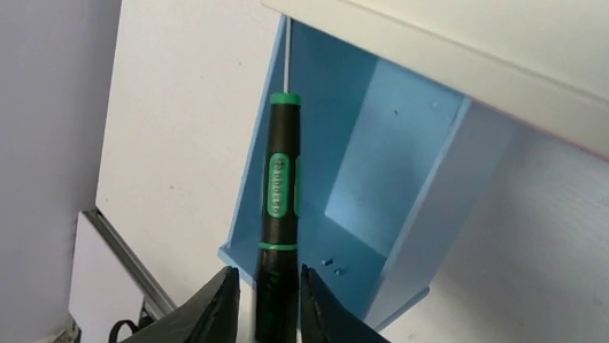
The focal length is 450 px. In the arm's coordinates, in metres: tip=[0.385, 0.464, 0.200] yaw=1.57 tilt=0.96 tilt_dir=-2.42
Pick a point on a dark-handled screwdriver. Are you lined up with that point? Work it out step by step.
Dark-handled screwdriver: pixel (278, 233)
Where the gripper would land if it went straight down: (269, 276)
Error right in the picture ≈ 0.001 m
Error up in the picture ≈ 0.015 m
Picture right, in the arm's axes = (cos(yaw), sin(yaw)) = (cos(1.57), sin(1.57)) = (0.001, 1.000)
Picture up, in the arm's axes = (-sin(yaw), cos(yaw)) = (-1.000, 0.001)
Move = error right × picture right + error up × picture up = 0.001 × (0.001, 1.000) + 0.015 × (-1.000, 0.001) = (-0.015, 0.001) m
New position = tip + move = (0.385, 0.464) + (-0.015, 0.001) = (0.370, 0.465) m
Distance to move = √((-0.015)² + 0.001²) = 0.015 m
Lined up (within 0.02 m)? 0.015 < 0.02, so yes
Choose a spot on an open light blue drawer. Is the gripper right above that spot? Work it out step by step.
Open light blue drawer: pixel (403, 174)
Where the gripper would land if it went straight down: (269, 276)
Error right in the picture ≈ -0.004 m
Error up in the picture ≈ 0.027 m
Picture right, in the arm's axes = (cos(yaw), sin(yaw)) = (cos(1.57), sin(1.57)) = (0.001, 1.000)
Picture up, in the arm's axes = (-sin(yaw), cos(yaw)) = (-1.000, 0.001)
Move = error right × picture right + error up × picture up = -0.004 × (0.001, 1.000) + 0.027 × (-1.000, 0.001) = (-0.027, -0.004) m
New position = tip + move = (0.385, 0.464) + (-0.027, -0.004) = (0.358, 0.460) m
Distance to move = √((-0.027)² + (-0.004)²) = 0.027 m
Lined up (within 0.02 m)? 0.027 ≥ 0.02, so no
